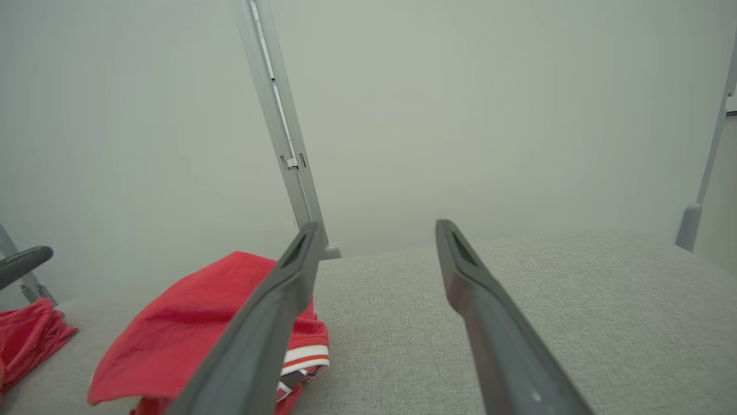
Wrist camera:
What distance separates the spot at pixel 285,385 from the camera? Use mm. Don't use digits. Two hundred three millimetres
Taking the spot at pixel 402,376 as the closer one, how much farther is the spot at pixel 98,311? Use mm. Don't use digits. One hundred ninety-one millimetres
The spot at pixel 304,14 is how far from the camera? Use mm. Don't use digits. Five hundred ninety millimetres
